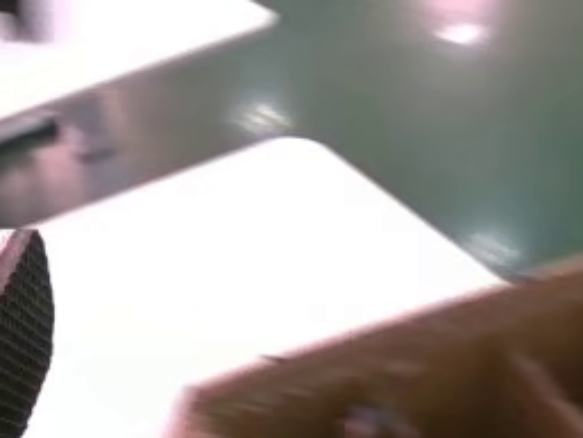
From where the camera sits, does the point at x=377, y=78 lie nearer than the point at x=352, y=312?
Options: No | Yes

No

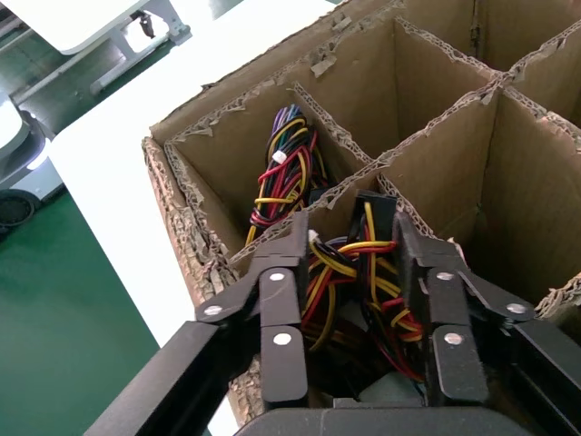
From where the camera sits, does the point at x=111, y=45 lie nearer than the point at x=165, y=213?
Options: No | Yes

No

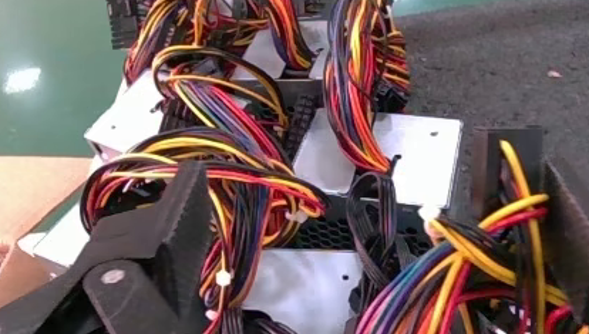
From where the camera sits, does the point at x=339, y=98 lie nearer than the point at x=272, y=185?
Options: Yes | No

No

